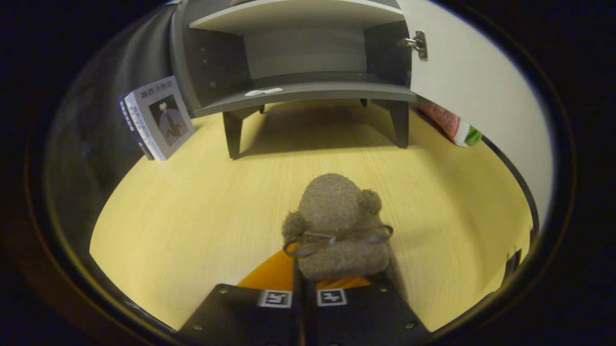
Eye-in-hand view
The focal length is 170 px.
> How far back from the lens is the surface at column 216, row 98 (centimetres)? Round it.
25 centimetres
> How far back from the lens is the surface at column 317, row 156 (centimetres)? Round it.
31 centimetres
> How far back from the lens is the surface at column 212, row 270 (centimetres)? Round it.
16 centimetres
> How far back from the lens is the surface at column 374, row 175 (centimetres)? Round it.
26 centimetres
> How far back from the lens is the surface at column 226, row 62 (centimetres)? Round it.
26 centimetres
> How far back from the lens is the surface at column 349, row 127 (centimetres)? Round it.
38 centimetres
